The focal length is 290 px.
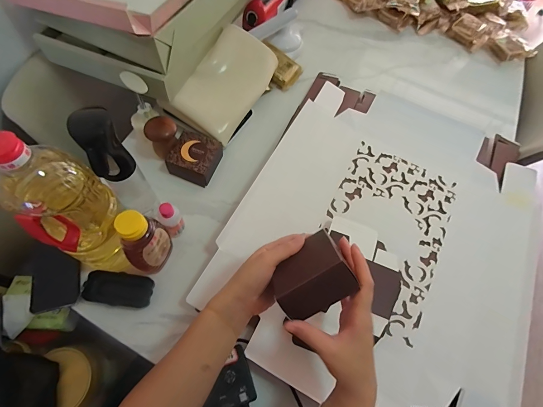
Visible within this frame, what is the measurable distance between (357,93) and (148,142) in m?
0.509

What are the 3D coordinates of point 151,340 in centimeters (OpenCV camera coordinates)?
(-19.8, 22.5, 46.7)

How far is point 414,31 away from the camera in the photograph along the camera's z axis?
0.887 meters

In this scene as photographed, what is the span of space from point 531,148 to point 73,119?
34.50 inches

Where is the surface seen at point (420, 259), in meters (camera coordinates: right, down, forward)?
(0.270, 0.104, 0.548)

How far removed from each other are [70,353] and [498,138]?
1.002 meters

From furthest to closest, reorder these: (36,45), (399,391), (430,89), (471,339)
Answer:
(430,89) → (36,45) → (471,339) → (399,391)

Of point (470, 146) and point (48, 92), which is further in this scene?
point (470, 146)

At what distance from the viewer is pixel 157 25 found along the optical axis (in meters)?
0.480

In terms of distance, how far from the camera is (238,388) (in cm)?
40.7

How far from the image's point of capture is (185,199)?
585 mm

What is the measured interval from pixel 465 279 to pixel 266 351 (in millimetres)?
409

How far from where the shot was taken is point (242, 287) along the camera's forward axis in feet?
1.201

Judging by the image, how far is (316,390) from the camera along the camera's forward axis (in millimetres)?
421

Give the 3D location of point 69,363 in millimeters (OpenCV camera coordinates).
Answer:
(-376, 298, 520)

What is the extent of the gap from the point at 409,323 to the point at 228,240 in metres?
0.333

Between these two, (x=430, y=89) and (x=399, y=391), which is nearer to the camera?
(x=399, y=391)

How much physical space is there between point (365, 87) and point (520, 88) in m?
0.419

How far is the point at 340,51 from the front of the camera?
2.665 feet

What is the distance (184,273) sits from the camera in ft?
1.720

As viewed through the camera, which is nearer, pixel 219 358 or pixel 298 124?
pixel 219 358

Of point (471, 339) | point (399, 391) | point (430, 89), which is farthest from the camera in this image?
point (430, 89)

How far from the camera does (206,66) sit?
0.632m
